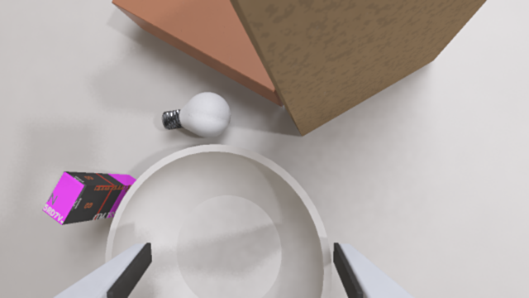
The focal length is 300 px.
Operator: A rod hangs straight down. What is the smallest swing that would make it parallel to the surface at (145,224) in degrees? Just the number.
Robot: 44
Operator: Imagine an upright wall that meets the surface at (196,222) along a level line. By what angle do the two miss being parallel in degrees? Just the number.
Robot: 90
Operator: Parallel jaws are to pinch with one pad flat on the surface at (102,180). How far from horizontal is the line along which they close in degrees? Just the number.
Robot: 0
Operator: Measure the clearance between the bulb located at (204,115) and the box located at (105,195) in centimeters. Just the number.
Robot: 4.1
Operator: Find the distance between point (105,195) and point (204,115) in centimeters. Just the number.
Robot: 7.2
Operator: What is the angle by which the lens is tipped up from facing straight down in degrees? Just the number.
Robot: 13
